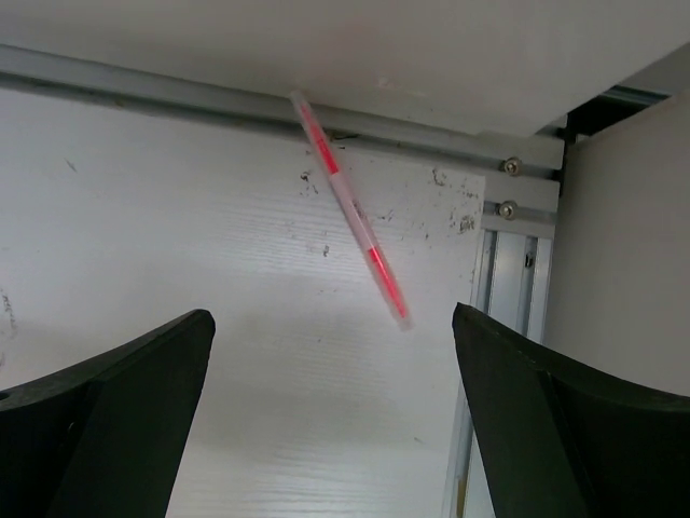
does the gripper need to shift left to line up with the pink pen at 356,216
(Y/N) N
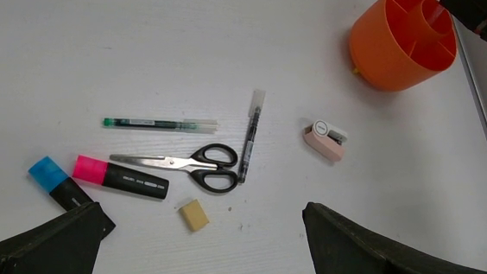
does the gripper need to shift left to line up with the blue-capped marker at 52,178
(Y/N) Y
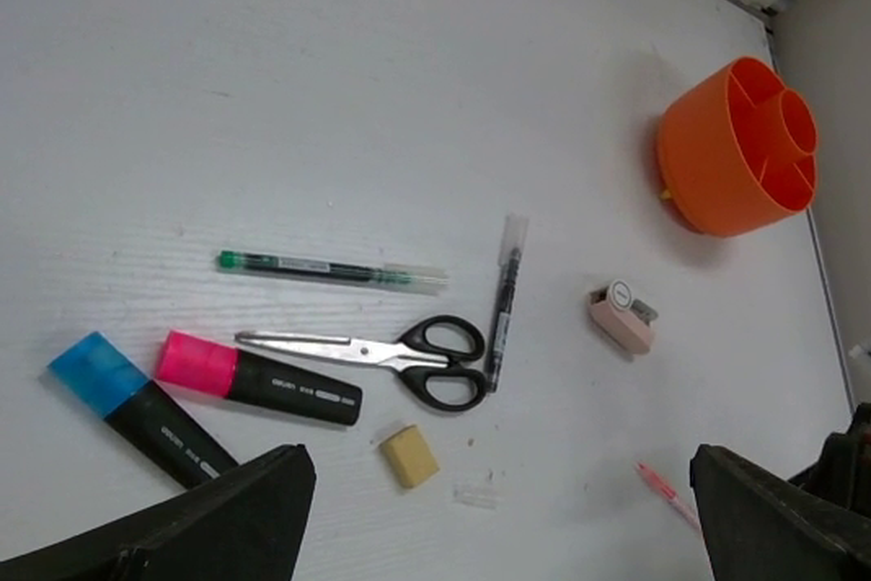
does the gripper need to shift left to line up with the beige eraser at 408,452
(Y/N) Y
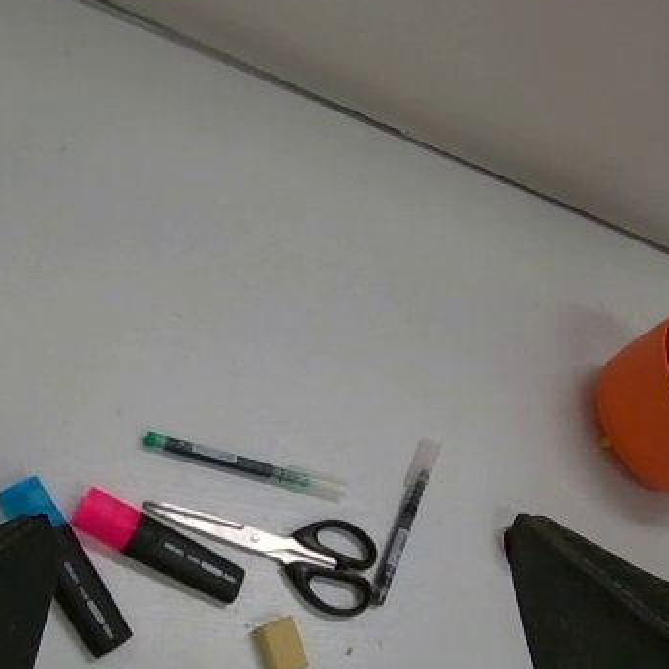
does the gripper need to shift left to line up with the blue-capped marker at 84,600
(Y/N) Y
